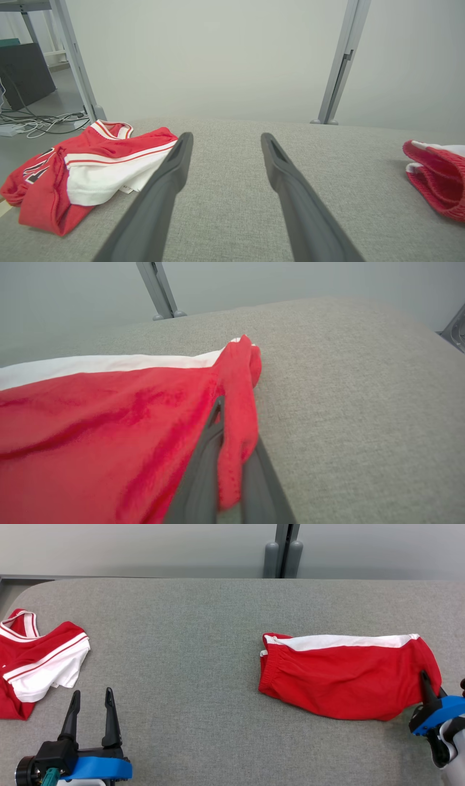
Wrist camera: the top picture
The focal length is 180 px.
**Question:** is the spot at (264, 114) further away than 44 centimetres from cam
**Answer:** Yes.

**Question:** Which is farther from the spot the photo was taken from, the spot at (292, 133) or the spot at (364, 184)?
**Answer:** The spot at (292, 133).

**Question:** Estimate depth: the jersey at (91, 171).
**Answer:** 21.3 centimetres.

**Question:** Which one is farther, camera-wise: the spot at (88, 26) or the spot at (42, 34)?
**Answer:** The spot at (42, 34).

**Question:** how far is the spot at (364, 184) from the jersey at (91, 171) in real life
**Answer:** 35.4 centimetres.

**Question:** Can you tell how far the spot at (177, 51) is from the camera?
**Answer:** 64.1 centimetres.

**Question:** Let me check the distance from the spot at (264, 114) to the spot at (229, 18).
**Answer:** 36.4 centimetres.

